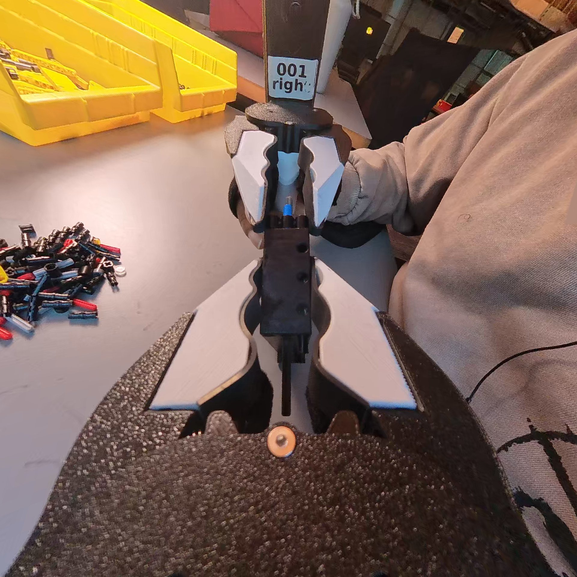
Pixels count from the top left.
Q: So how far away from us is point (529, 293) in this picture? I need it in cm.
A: 18.0 cm from the camera.
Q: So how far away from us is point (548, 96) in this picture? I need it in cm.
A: 20.7 cm from the camera.
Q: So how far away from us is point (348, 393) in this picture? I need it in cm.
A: 6.6 cm from the camera.
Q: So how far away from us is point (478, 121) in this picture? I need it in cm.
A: 28.1 cm from the camera.
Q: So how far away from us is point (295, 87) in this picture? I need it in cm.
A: 20.5 cm from the camera.
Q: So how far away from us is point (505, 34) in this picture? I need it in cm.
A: 435.3 cm from the camera.
